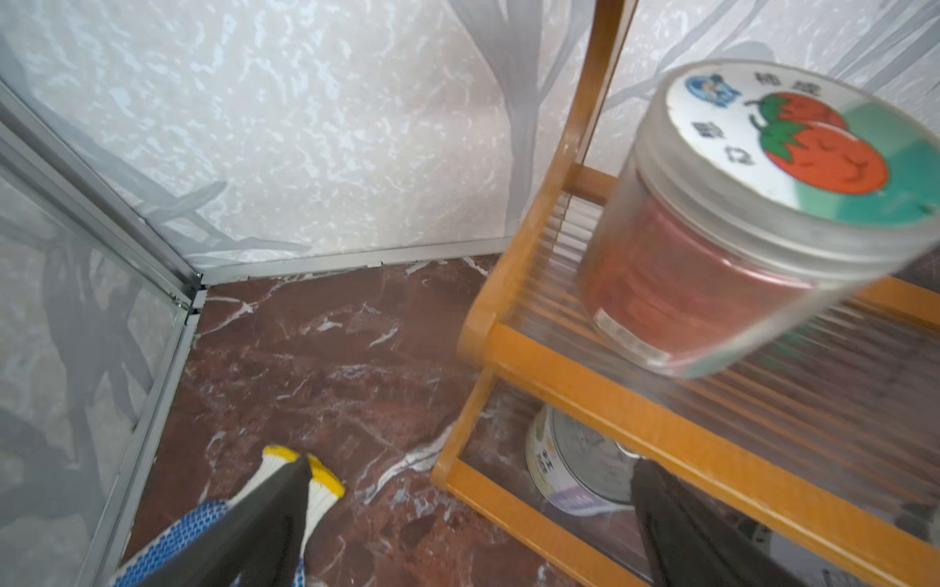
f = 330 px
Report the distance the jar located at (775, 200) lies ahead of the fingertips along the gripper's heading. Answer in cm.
1.4 centimetres
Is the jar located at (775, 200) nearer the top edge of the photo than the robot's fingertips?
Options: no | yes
yes
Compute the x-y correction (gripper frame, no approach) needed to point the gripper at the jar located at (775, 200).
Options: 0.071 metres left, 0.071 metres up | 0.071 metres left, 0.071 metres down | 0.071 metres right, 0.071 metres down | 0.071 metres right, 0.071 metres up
0.071 metres right, 0.071 metres up
